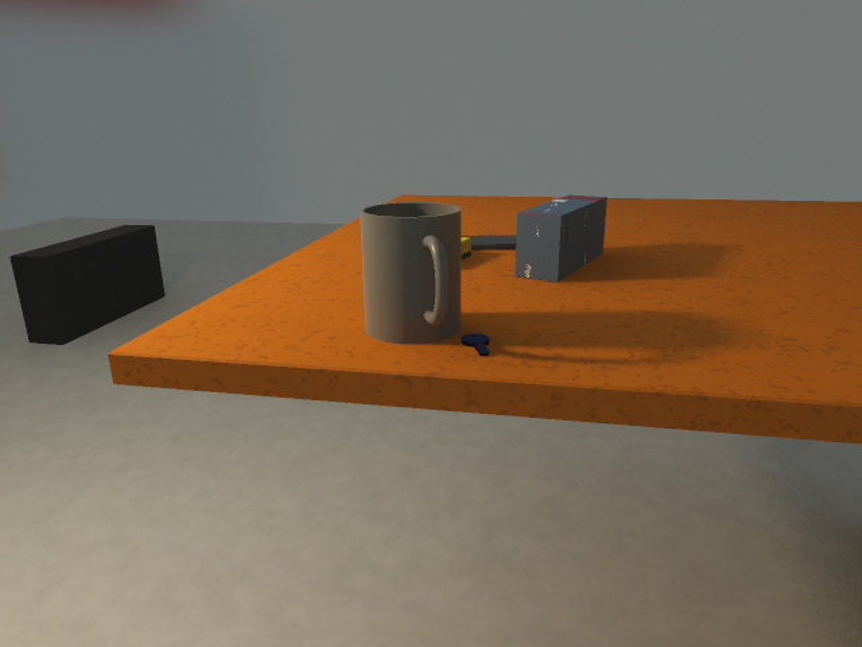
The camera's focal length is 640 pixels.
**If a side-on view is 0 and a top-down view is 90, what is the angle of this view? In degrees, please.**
19°.

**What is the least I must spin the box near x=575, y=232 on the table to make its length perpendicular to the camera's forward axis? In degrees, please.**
59°.

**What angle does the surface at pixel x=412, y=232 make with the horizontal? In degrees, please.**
90°.

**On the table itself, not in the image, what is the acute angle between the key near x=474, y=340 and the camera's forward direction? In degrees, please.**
9°.

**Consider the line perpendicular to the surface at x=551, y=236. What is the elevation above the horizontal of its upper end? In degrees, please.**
0°.

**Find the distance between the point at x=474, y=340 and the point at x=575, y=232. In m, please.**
0.28 meters.

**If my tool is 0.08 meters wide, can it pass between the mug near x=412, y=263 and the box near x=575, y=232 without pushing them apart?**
Yes.

